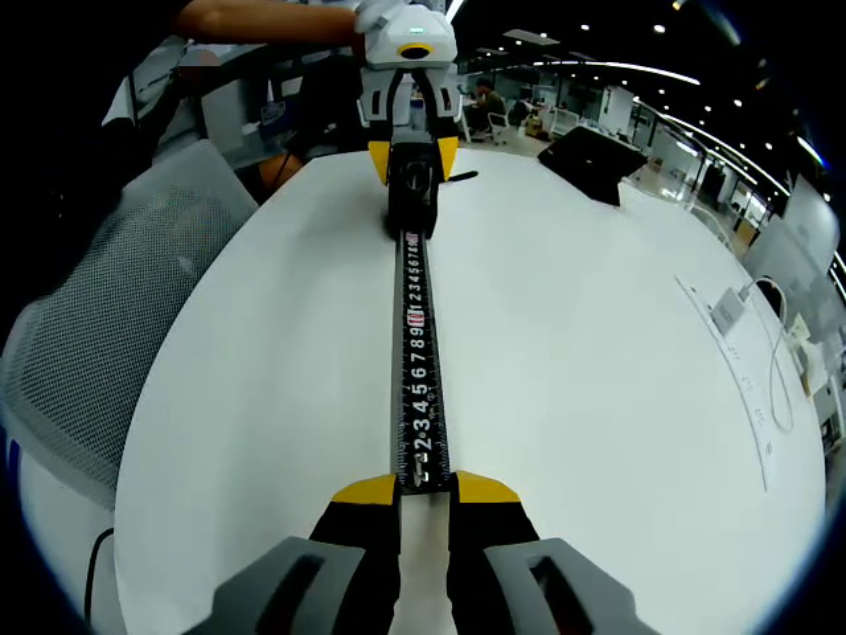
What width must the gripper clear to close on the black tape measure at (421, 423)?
2.5cm
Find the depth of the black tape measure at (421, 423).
13.4cm
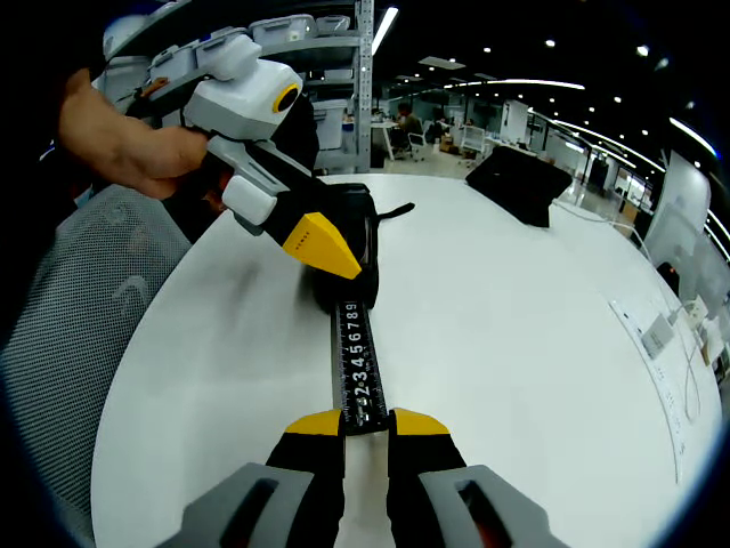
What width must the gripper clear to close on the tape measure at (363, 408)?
2.3cm
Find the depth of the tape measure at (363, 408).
11.1cm
